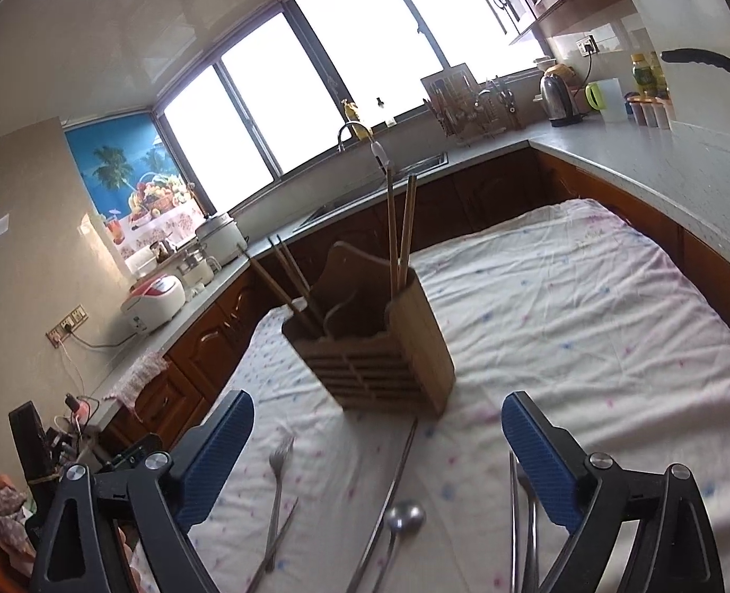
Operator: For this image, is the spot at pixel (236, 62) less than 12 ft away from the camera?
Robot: Yep
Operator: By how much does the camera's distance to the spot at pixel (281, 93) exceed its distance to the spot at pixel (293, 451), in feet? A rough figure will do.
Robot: 5
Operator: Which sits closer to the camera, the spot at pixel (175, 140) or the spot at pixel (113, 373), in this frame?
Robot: spot at pixel (113, 373)
